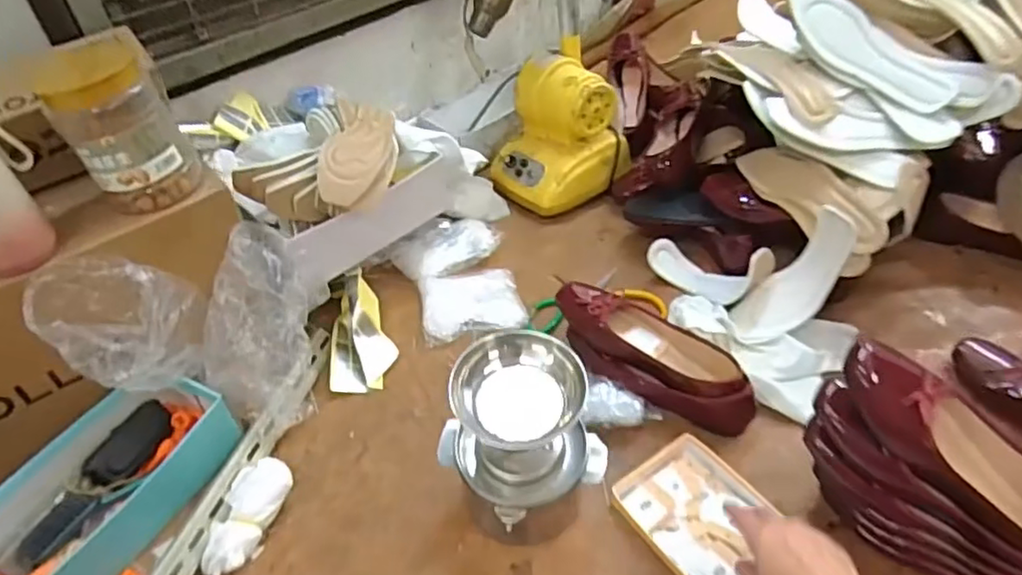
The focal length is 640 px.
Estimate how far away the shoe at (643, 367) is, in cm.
82.8
